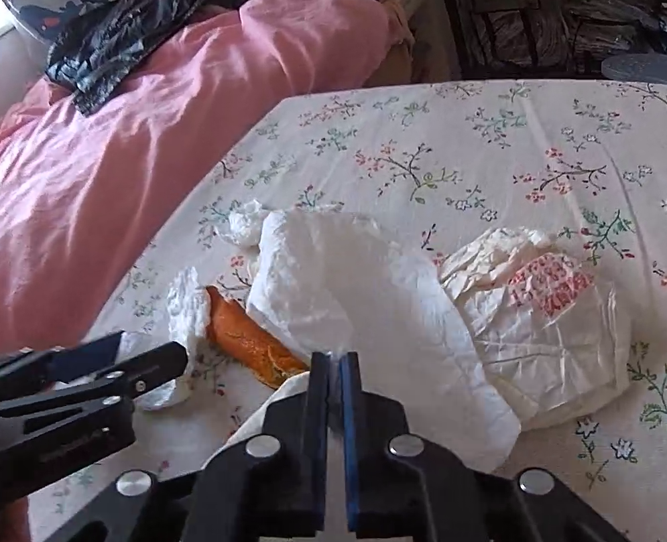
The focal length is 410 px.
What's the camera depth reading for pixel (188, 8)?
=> 23.5 in.
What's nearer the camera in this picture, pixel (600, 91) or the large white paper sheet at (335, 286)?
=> The large white paper sheet at (335, 286).
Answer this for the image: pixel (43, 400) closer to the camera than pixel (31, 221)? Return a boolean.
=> True
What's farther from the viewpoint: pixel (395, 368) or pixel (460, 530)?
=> Pixel (395, 368).
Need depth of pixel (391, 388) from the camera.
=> 5.4 in.
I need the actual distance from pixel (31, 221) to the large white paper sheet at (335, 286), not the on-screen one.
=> 12.2 in.
